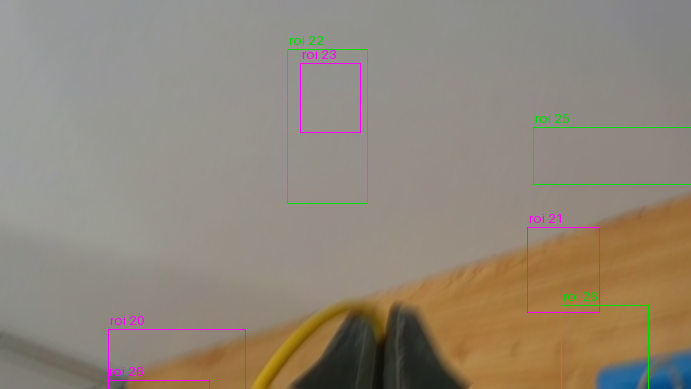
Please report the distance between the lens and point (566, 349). Depth: 49.3 cm.
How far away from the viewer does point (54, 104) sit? That's 53.7 cm.
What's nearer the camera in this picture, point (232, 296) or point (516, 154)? Going with point (516, 154).
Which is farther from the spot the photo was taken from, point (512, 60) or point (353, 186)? It would be point (353, 186).
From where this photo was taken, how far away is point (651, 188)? Point (651, 188) sits about 48.6 cm away.
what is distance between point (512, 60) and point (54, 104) Around 35.1 cm, point to point.
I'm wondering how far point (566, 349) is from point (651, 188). My estimate is 13.7 cm.
